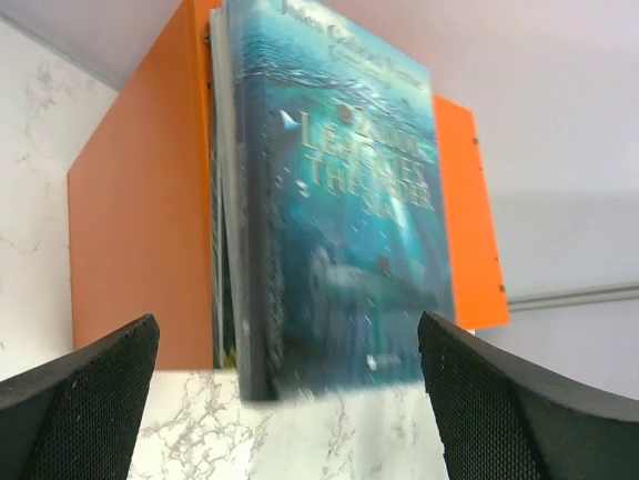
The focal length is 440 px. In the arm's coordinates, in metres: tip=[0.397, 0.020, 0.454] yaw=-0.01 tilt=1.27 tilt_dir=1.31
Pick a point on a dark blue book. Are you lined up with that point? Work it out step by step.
Dark blue book: pixel (336, 243)
Going straight down, the gripper lands at: (43, 377)
Error right in the picture ≈ 0.054 m
Error up in the picture ≈ 0.051 m
Picture right, in the arm's axes = (cos(yaw), sin(yaw)) = (cos(-0.01), sin(-0.01)) = (1.000, -0.010)
Picture up, in the arm's axes = (-sin(yaw), cos(yaw)) = (0.010, 1.000)
Move = error right × picture right + error up × picture up = 0.054 × (1.000, -0.010) + 0.051 × (0.010, 1.000) = (0.055, 0.050) m
Goal = tip + move = (0.397, 0.020) + (0.055, 0.050) = (0.452, 0.070) m
Distance to move = √(0.055² + 0.050²) = 0.074 m
Lined up (within 0.02 m)? 0.074 ≥ 0.02, so no
